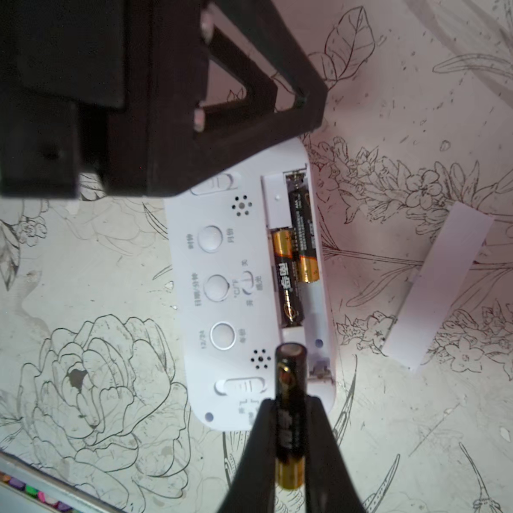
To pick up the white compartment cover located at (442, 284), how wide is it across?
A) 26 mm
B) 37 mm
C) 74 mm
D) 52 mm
A
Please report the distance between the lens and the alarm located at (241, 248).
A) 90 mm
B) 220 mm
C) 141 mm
C
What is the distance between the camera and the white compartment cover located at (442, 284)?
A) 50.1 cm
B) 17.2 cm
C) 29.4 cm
B
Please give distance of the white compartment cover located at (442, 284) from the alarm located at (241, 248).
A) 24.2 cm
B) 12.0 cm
B
